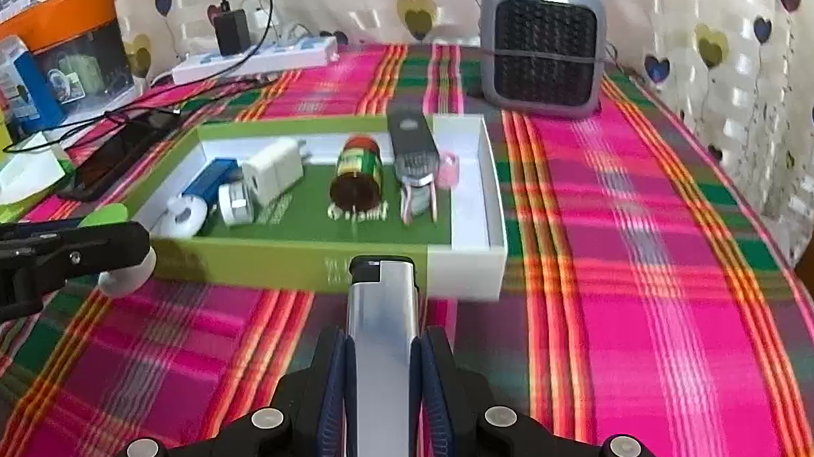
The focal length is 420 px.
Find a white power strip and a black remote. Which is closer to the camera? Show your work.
White power strip: at (311, 52), depth ≈ 51.5 cm
Black remote: at (408, 130), depth ≈ 26.5 cm
Depths: 26.5 < 51.5
Closer to the camera: black remote
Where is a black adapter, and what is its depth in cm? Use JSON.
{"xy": [233, 33], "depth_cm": 52.8}
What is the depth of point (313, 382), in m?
0.091
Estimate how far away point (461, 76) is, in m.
0.462
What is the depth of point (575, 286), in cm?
20.6
